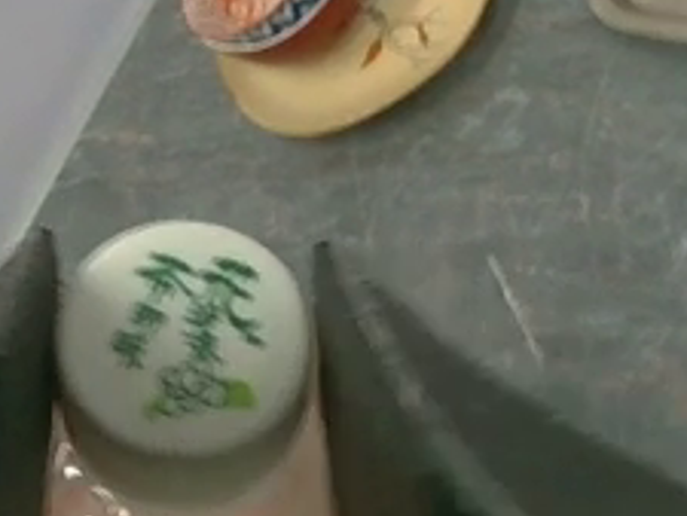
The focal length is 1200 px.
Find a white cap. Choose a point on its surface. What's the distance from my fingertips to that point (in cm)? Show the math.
Where the fingertips would meet: at (189, 270), depth ≈ 14.9 cm
White cap: at (187, 331), depth ≈ 13.1 cm
Forward = object depth - fingertip depth = 13.1 - 14.9 = -1.8 cm
Right of the fingertips ≈ 0.0 cm
Down from the fingertips ≈ 0.4 cm
Total distance = sqrt(forward^2 + right^2 + down^2) = sqrt((-1.8)^2 + 0.0^2 + 0.4^2) = 1.8 cm
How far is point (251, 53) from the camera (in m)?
0.712
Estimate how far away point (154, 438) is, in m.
0.128
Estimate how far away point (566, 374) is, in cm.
57.9
